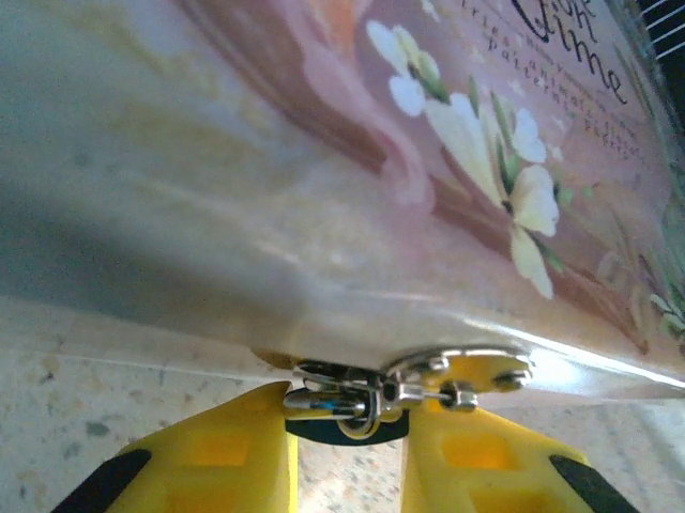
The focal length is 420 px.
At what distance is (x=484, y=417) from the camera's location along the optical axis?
0.243ft

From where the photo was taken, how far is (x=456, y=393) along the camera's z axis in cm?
6.1

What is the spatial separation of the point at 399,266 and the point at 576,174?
2.03 inches

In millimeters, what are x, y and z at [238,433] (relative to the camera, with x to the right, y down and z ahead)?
(-18, 30, 70)

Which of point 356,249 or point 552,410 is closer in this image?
point 356,249

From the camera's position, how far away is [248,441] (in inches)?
2.65

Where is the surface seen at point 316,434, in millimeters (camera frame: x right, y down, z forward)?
(-5, 35, 82)

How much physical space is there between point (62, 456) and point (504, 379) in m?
0.09

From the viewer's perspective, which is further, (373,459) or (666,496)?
(666,496)

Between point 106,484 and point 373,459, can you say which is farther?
point 373,459

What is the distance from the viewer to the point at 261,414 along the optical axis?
76 mm

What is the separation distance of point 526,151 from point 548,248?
16 mm

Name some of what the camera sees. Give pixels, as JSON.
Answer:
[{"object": "silver hasp", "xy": [462, 369]}, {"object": "tiny silvery-blue padlock", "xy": [330, 402]}]

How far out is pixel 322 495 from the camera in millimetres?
124

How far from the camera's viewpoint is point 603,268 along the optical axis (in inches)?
2.83

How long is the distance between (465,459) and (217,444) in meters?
0.04

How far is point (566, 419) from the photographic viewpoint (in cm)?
21.7

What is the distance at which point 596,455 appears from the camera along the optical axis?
0.23 metres
